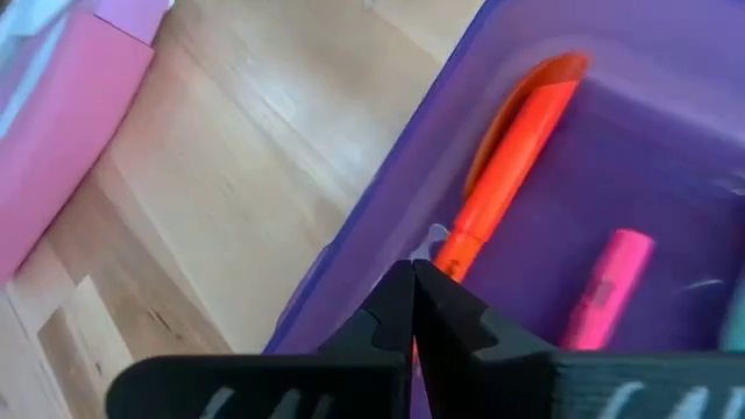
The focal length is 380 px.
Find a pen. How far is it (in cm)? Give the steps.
Location: (552, 80)
Edge pixels: (481, 146), (526, 172)
Size in pixels = √((526 - 481)² + (172 - 146)²) = 52 px
Real size ≈ 1.6 cm
Distance from the camera = focal length × real size / size in pixels = 380 × 1.6 / 52 = 11.7 cm
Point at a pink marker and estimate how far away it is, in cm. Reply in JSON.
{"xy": [617, 274], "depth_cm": 10.1}
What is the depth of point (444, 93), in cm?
12.6
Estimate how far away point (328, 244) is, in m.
0.137
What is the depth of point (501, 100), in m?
0.121
